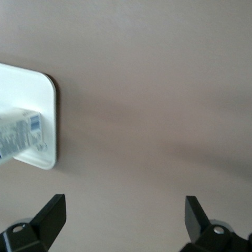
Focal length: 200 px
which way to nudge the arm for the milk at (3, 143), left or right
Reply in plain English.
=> Hmm, left.
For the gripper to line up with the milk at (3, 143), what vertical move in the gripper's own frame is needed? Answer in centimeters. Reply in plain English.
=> Moving 0.7 cm up aligns it.
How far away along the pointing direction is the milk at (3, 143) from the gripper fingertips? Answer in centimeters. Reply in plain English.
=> 20.6 cm in the pointing direction.
